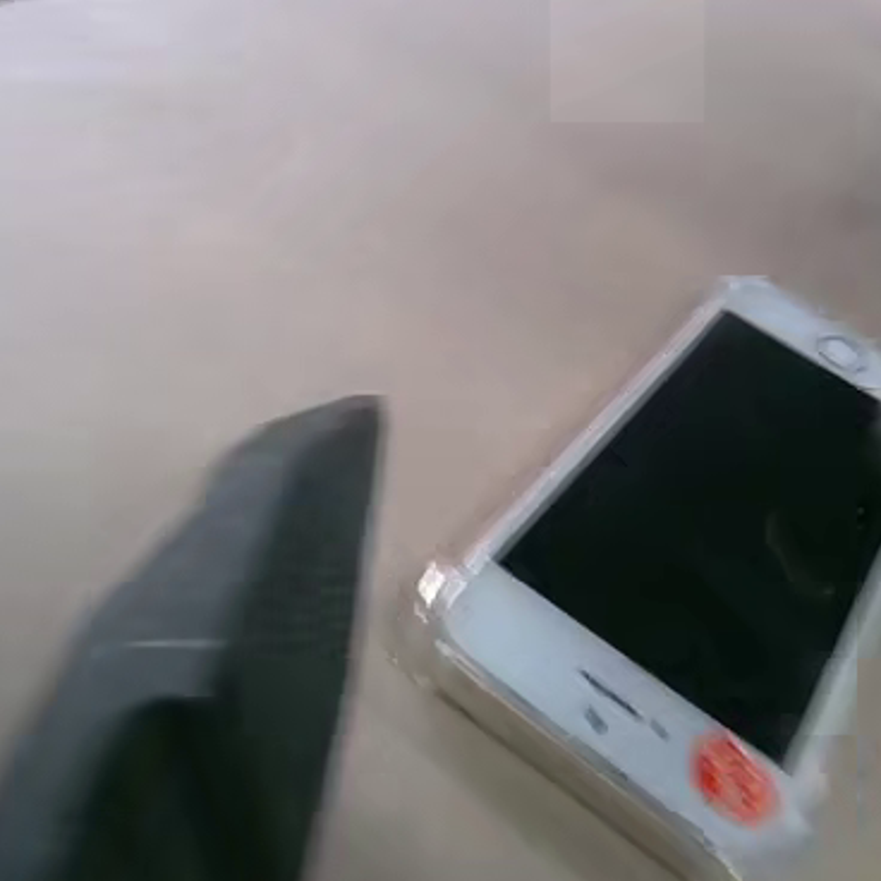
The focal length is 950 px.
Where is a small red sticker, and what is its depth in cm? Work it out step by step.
Location: (728, 774)
Edge pixels: (696, 744), (767, 815)
Span in pixels = sqrt((767 - 696)^2 + (815 - 744)^2) = 100 px
Actual span ≈ 1.3 cm
Depth = focal length * actual span / span in pixels = 950 * 1.3 / 100 = 12.3 cm
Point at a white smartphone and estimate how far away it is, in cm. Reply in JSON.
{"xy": [664, 616], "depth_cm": 13.9}
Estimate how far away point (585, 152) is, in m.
0.241
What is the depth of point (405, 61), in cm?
24.4
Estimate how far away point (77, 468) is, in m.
0.134
